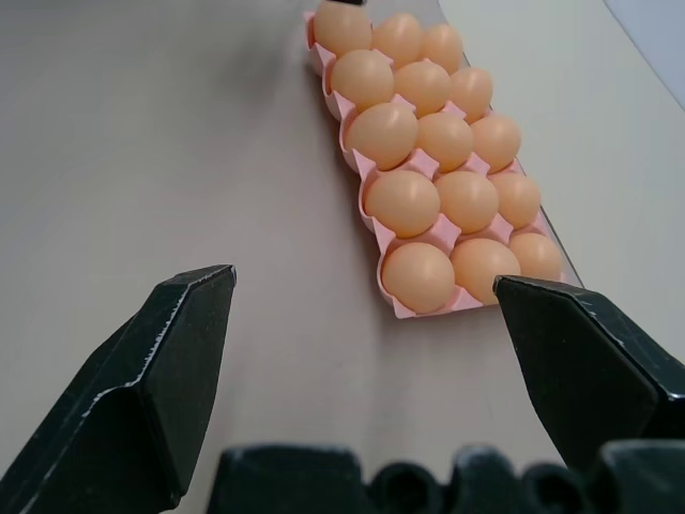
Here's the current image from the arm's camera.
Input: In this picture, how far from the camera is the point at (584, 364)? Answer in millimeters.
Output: Approximately 70 millimeters.
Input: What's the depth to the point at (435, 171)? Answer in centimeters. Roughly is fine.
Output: Roughly 27 centimeters from the viewpoint.
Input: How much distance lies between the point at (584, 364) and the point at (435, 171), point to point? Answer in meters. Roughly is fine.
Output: Roughly 0.21 meters.
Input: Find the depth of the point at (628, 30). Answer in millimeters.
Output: 590 millimeters from the camera.
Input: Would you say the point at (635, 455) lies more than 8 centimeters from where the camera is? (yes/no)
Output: no
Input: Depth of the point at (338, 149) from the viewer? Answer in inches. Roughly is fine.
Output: 12 inches, roughly.
